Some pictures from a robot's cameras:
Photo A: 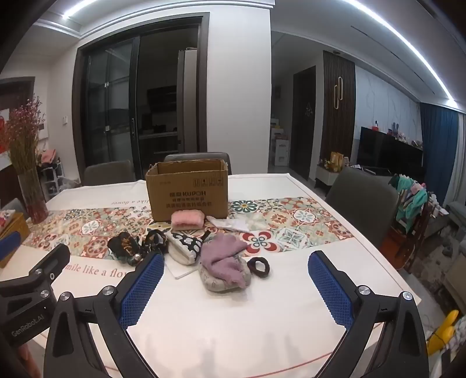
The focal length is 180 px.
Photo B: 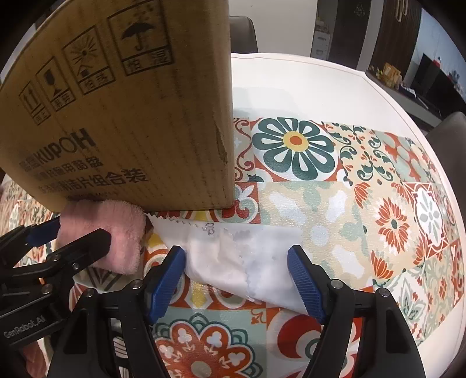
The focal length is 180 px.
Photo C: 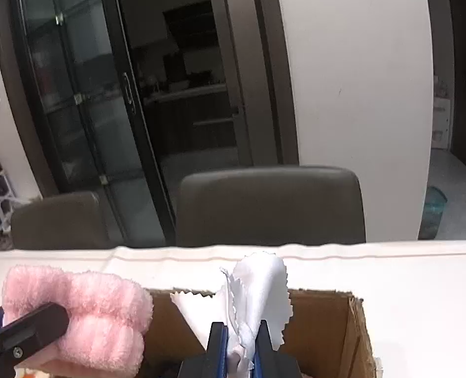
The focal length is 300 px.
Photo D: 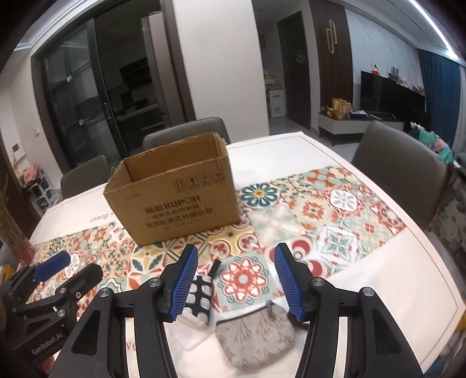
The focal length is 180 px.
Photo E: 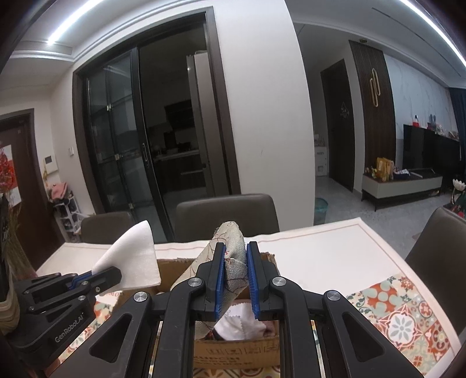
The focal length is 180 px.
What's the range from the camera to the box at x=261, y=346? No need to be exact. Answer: roughly 0.14 m
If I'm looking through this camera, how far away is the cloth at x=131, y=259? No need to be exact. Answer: roughly 0.16 m
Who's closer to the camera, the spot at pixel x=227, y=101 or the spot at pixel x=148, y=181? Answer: the spot at pixel x=227, y=101
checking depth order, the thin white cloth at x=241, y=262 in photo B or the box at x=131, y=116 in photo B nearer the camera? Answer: the box
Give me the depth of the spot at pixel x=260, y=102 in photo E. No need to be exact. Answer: roughly 1.11 m
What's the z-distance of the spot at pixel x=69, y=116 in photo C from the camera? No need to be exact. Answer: roughly 1.56 m
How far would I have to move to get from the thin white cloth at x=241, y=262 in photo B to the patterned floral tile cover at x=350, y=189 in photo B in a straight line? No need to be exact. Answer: roughly 0.12 m
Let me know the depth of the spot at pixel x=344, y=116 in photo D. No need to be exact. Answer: roughly 1.91 m
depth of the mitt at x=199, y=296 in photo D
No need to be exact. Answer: roughly 0.23 m
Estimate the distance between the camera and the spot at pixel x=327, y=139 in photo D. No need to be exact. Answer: roughly 2.29 m
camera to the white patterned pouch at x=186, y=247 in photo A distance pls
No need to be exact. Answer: roughly 0.36 m
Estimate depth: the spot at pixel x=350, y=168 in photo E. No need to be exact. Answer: roughly 2.40 m
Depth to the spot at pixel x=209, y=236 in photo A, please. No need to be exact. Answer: roughly 0.47 m
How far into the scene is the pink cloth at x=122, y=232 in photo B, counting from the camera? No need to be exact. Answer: roughly 0.10 m
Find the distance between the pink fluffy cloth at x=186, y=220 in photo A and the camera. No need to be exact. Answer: roughly 0.47 m
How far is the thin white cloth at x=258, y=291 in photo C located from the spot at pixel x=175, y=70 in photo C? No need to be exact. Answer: roughly 3.67 m
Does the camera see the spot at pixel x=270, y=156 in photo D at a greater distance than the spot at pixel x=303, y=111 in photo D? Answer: no
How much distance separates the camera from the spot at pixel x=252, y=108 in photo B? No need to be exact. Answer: roughly 0.20 m
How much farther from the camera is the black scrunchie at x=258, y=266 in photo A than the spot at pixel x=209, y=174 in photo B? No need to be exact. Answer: 0.28 m
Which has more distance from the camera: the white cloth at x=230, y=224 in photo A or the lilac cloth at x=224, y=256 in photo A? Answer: the white cloth
